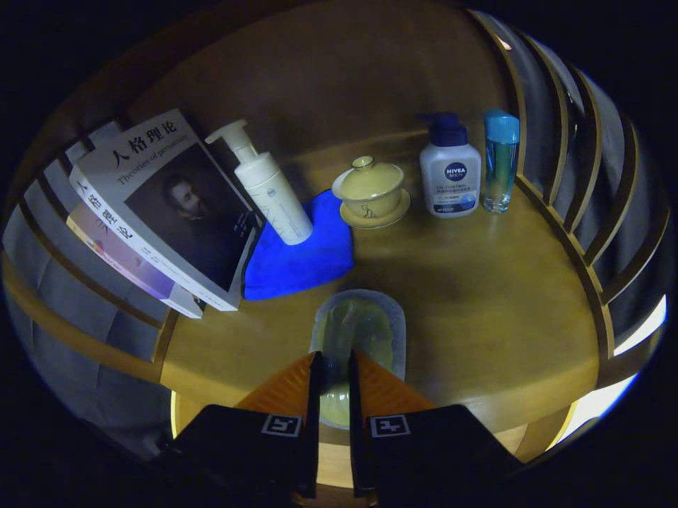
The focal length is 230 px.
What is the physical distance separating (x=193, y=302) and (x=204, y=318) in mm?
30

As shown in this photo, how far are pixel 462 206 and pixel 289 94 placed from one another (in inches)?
9.90

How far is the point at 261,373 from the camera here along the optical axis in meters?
0.193

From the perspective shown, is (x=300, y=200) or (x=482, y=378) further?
(x=300, y=200)

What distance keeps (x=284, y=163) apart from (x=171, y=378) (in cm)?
38.7

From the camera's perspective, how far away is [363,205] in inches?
9.42

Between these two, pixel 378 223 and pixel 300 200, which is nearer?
pixel 378 223

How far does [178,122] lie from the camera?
0.602 feet

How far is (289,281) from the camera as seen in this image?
241 mm

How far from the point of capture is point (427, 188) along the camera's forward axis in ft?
0.731

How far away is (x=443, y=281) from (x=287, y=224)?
177mm

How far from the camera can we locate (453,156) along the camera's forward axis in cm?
17.6

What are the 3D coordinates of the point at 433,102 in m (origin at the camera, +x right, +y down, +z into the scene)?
(0.112, -0.209, 0.201)

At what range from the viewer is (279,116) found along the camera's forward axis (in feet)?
0.770

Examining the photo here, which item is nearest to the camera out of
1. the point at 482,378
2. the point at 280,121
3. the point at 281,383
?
the point at 281,383

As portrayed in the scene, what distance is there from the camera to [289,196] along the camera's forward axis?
0.239 m

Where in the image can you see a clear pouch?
[357,332]

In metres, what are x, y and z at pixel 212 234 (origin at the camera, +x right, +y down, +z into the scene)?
(-0.146, -0.027, 0.239)

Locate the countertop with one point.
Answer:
[484, 282]
